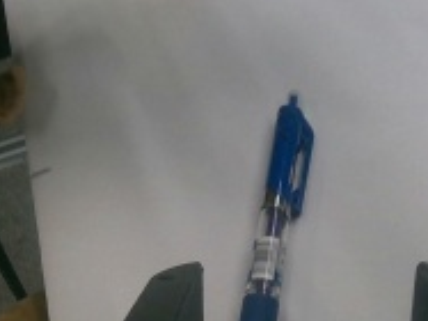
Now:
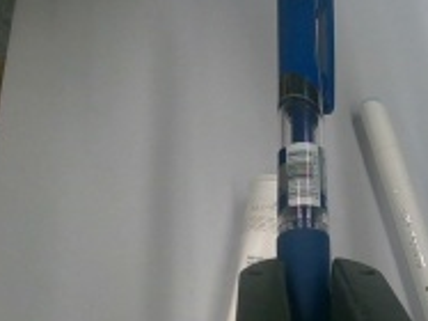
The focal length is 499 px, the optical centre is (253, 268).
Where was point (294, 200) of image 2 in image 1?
moved
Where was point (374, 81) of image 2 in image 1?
out of view
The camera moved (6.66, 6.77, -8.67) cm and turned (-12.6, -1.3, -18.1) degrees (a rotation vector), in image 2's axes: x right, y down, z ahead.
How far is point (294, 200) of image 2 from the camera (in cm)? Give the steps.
Match in image 1: it moved, so can't triangulate
Depth by eye: about 9.1 cm
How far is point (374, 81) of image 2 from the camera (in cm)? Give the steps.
Match in image 1: out of view, so can't triangulate
Depth by eye: about 25.9 cm
